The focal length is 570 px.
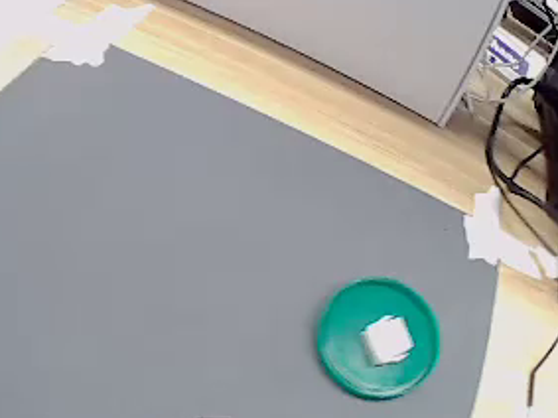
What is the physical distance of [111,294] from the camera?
29.0 centimetres

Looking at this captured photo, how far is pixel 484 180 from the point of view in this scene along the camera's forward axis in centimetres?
45.1

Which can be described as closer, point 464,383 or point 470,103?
point 464,383

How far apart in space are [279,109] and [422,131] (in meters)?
0.135

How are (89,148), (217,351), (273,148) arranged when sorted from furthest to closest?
(273,148), (89,148), (217,351)

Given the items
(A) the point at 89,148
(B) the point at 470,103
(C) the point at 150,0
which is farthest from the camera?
(B) the point at 470,103

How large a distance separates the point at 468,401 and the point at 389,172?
20.1cm

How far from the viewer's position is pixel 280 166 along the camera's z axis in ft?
1.271

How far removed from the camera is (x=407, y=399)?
0.298m

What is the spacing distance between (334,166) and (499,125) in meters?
0.228

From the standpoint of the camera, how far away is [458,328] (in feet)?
1.123

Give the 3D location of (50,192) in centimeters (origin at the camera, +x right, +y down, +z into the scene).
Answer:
(-13.6, -0.8, 31.7)

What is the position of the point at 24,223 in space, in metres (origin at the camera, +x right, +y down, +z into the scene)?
(-0.145, 0.012, 0.298)

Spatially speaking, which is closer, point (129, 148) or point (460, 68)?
point (129, 148)

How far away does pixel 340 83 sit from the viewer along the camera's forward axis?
47.1 centimetres

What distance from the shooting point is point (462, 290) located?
14.34 inches

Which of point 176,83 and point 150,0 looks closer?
point 176,83

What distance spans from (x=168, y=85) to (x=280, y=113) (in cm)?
8.7

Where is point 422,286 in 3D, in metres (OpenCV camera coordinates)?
(0.101, 0.056, 0.357)

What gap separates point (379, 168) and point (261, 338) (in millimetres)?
174

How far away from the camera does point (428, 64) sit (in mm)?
439

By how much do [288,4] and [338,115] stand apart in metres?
0.103

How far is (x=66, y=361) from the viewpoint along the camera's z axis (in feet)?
0.840
